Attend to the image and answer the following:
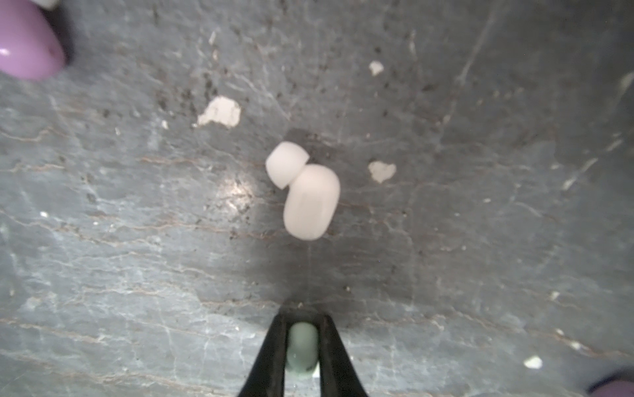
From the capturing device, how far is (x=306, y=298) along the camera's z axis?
0.298 ft

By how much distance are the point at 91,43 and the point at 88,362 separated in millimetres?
140

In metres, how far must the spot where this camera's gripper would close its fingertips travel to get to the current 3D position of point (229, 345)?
0.04

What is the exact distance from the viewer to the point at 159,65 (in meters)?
0.06

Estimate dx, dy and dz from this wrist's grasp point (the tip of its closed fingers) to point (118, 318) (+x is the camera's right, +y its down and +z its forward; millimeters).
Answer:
(-83, 0, 6)

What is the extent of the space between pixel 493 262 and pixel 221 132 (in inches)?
4.07

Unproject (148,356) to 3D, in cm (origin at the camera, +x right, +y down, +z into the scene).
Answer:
(-7.7, 7.2, 10.9)

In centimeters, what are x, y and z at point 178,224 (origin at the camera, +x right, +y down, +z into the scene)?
(-4.6, 0.9, 8.1)

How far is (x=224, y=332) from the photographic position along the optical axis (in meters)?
0.10

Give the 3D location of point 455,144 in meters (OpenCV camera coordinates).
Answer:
(0.045, -0.015, 0.066)

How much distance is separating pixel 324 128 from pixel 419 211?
0.136 feet

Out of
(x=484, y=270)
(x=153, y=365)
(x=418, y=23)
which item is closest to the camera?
(x=418, y=23)

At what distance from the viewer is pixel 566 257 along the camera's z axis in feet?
0.26

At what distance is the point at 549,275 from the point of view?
8.1 cm

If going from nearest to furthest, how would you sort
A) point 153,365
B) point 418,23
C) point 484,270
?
point 418,23
point 484,270
point 153,365

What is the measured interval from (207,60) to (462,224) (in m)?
0.09

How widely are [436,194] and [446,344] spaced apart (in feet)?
0.23

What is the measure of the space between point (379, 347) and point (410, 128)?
3.48 inches

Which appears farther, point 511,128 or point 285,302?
point 285,302

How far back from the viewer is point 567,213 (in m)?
0.07

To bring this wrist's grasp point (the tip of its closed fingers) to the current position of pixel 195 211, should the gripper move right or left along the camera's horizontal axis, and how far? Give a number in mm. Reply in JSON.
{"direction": "left", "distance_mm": 37}

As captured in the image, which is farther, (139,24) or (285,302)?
(285,302)

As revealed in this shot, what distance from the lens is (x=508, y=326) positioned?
0.09 metres

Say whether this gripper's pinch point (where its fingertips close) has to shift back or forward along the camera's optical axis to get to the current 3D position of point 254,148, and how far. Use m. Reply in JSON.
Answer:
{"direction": "back", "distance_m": 0.025}

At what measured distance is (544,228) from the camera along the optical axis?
75 millimetres

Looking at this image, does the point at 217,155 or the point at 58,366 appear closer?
the point at 217,155

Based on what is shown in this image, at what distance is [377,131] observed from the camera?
0.216 feet
